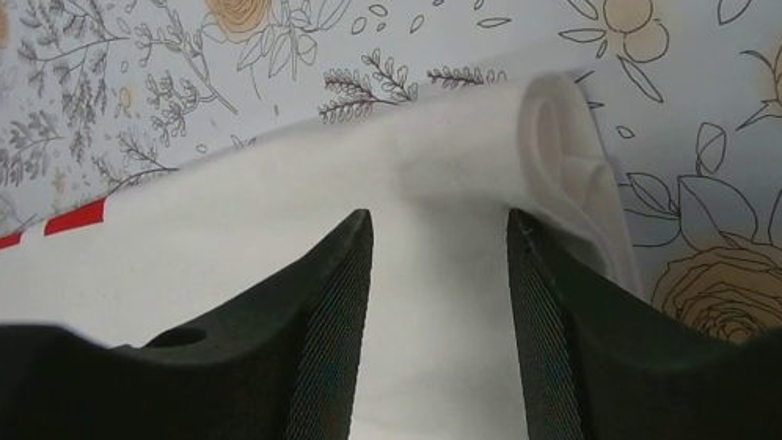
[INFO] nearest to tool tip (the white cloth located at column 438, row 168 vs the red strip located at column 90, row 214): the white cloth
